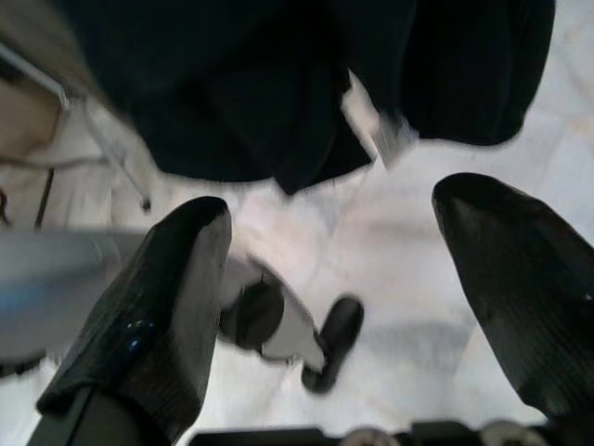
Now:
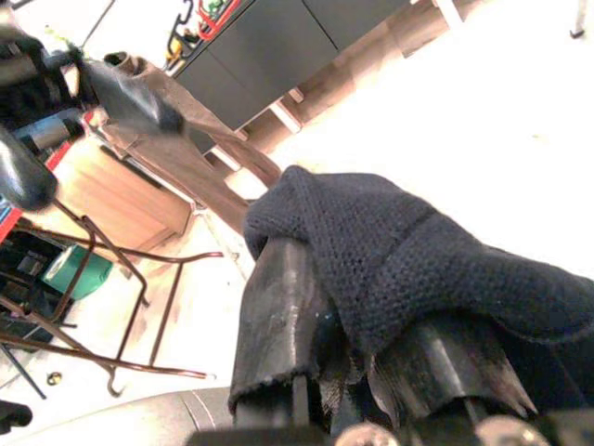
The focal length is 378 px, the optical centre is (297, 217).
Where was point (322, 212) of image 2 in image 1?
moved
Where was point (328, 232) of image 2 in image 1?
moved
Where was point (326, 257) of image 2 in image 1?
moved
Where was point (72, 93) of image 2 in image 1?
out of view
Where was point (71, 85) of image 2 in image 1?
out of view
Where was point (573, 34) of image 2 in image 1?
out of view
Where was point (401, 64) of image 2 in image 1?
out of view
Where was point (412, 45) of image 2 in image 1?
out of view
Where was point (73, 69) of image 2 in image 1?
out of view
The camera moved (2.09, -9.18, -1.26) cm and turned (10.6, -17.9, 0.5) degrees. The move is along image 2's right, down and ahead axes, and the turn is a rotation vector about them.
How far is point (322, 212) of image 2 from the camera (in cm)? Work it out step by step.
In image 1: it moved, so can't triangulate
Depth ≈ 6.2 cm
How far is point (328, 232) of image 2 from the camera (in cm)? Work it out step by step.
In image 1: it moved, so can't triangulate
Depth ≈ 6.0 cm
